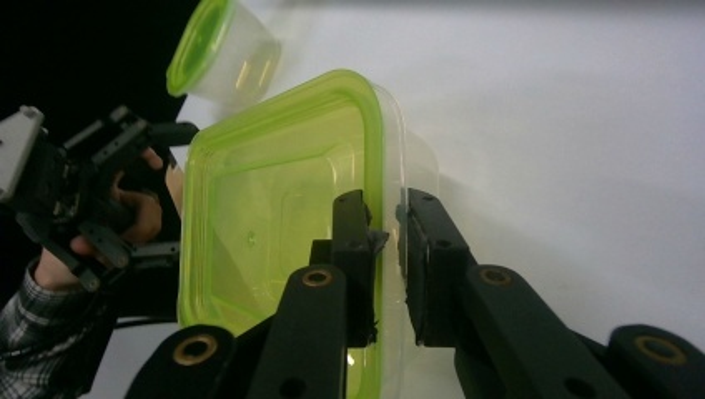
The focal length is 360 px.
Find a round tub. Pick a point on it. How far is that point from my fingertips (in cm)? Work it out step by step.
Where the fingertips would meet: at (380, 226), depth ≈ 11.2 cm
Round tub: at (216, 50), depth ≈ 26.7 cm
Ahead = object depth − fingertip depth = 26.7 − 11.2 = 15.5 cm
Right of the fingertips ≈ -10.8 cm
Down from the fingertips ≈ -11.9 cm
Straight-line distance = √(ahead² + right² + down²) = √(15.5² + (-10.8)² + (-11.9)²) = 22.3 cm
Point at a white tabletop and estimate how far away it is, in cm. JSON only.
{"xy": [584, 125], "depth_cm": 12.5}
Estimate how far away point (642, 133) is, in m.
0.113
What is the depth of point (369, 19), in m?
0.234
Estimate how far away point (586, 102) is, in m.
0.127
